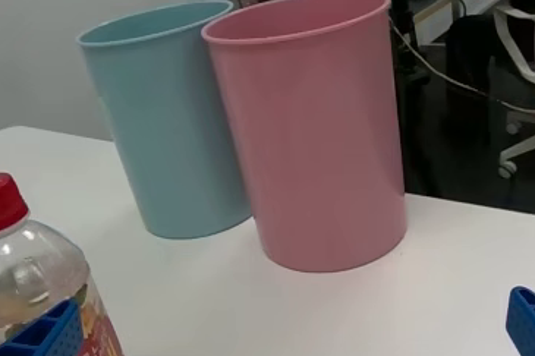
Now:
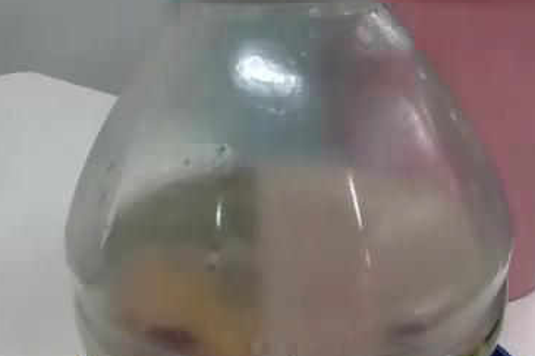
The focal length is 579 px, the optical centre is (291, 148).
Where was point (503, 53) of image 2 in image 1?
[293, 81]
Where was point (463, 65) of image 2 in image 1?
[269, 93]
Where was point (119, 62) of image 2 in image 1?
hidden
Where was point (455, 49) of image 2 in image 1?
[260, 82]
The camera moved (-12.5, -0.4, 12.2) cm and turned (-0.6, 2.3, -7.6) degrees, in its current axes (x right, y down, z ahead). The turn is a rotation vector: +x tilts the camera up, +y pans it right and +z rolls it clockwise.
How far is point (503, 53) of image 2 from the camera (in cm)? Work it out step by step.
Same point in image 1: (293, 81)
Lens distortion: small
Without the rotation = (293, 81) rotated by (0.6, -2.3, 7.6) degrees = (279, 74)
Parallax in x = 279 - 503 = -224 px
Pixels from centre = 279 - 291 = -12 px
Depth = (focal length * move right - pixels from centre * move ahead) / parallax = (579 * (-12.5) - (-12) * 12.2) / (-224) = (-7237.5 - (-146.4)) / (-224) = -7091.1 / (-224) = 31.7 cm
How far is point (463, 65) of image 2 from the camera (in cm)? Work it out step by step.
Same point in image 1: (269, 93)
Lens distortion: small
Without the rotation = (269, 93) rotated by (0.6, -2.3, 7.6) degrees = (254, 83)
Parallax in x = 254 - 463 = -209 px
Pixels from centre = 254 - 291 = -37 px
Depth = (focal length * move right - pixels from centre * move ahead) / parallax = (579 * (-12.5) - (-37) * 12.2) / (-209) = (-7237.5 - (-451.4)) / (-209) = -6786.1 / (-209) = 32.5 cm
